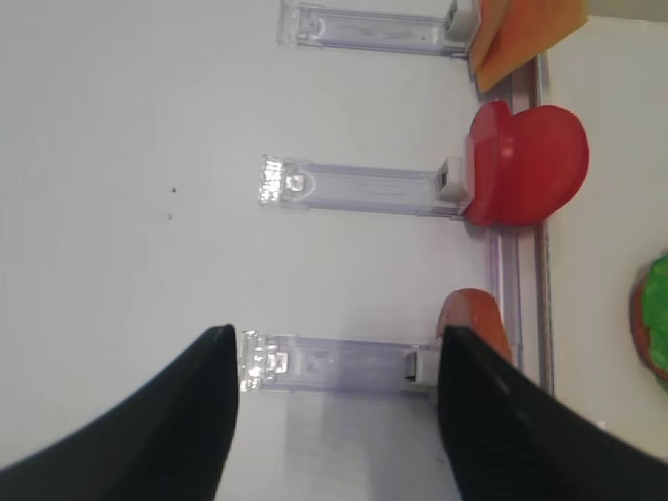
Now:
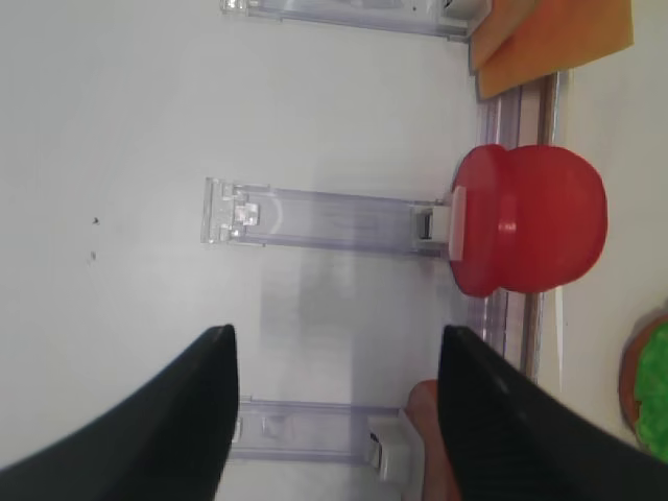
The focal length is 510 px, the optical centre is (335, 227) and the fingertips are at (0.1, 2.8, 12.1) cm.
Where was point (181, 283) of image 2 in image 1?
[239, 238]
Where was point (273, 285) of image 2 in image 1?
[317, 241]
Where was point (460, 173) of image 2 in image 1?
[470, 131]
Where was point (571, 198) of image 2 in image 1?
[558, 137]
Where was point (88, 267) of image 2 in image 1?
[167, 225]
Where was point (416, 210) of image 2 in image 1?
[434, 175]
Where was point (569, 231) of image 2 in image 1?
[558, 162]
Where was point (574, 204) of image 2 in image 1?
[561, 141]
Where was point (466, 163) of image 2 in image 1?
[474, 122]
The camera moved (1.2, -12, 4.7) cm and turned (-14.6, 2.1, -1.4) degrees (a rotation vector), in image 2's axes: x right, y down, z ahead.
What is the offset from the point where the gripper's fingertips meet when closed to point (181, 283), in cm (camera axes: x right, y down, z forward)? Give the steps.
In image 1: (239, 238)
Lens distortion: small
Without the rotation = (239, 238) rotated by (14.6, -2.1, 1.4) degrees = (218, 103)
Parallax in y = 103 − 283 = -180 px
Pixels from centre = 103 − 227 = -124 px
Depth = (focal length × move down − pixels from centre × move ahead) ÷ parallax = (510 × (-12) − (-124) × 4.7) ÷ (-180) = (-6120 − (-582.8)) ÷ (-180) = -5537.2 ÷ (-180) = 30.8 cm
Right of the camera = (x − centre x) × depth ÷ focal length = (181 − 335) × 30.8 ÷ 510 = -9.3 cm
Down from the camera = (y − centre y) × depth ÷ focal length = (283 − 227) × 30.8 ÷ 510 = 3.4 cm
Offset = (right, down, depth) − fingertips = (-9.3, 3.4, 30.8) − (0.1, 2.8, 12.1) = (-9.4, 0.6, 18.7) cm
Between the fingers? no
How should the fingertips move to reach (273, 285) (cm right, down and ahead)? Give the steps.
In image 1: (317, 241)
Lens distortion: small
Without the rotation = (317, 241) rotated by (14.6, -2.1, 1.4) degrees = (299, 108)
Parallax in y = 108 − 285 = -177 px
Pixels from centre = 108 − 227 = -119 px
Depth = (focal length × move down − pixels from centre × move ahead) ÷ parallax = (510 × (-12) − (-119) × 4.7) ÷ (-177) = (-6120 − (-559.3)) ÷ (-177) = -5560.7 ÷ (-177) = 31.4 cm
Right of the camera = (x − centre x) × depth ÷ focal length = (273 − 335) × 31.4 ÷ 510 = -3.8 cm
Down from the camera = (y − centre y) × depth ÷ focal length = (285 − 227) × 31.4 ÷ 510 = 3.6 cm
Offset = (right, down, depth) − fingertips = (-3.8, 3.6, 31.4) − (0.1, 2.8, 12.1) = (-3.9, 0.8, 19.3) cm
Between the fingers? no
